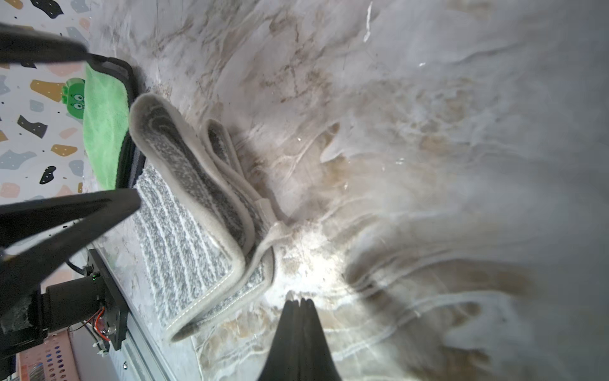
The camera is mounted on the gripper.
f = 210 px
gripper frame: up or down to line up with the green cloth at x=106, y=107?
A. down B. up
B

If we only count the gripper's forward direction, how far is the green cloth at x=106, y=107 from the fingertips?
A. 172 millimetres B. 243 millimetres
B

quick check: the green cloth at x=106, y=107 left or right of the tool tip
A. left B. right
A

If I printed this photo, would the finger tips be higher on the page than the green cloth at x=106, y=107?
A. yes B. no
B

